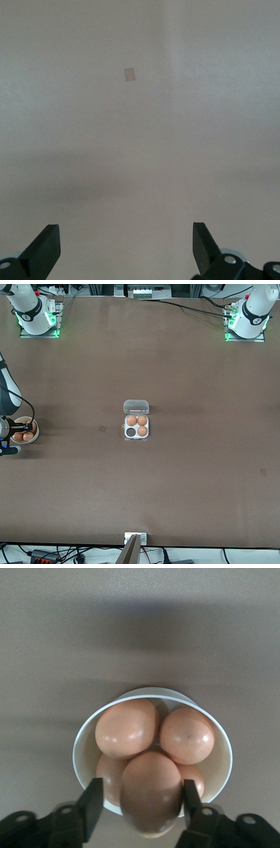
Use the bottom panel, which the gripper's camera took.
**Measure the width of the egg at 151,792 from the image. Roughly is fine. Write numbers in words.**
Four centimetres.

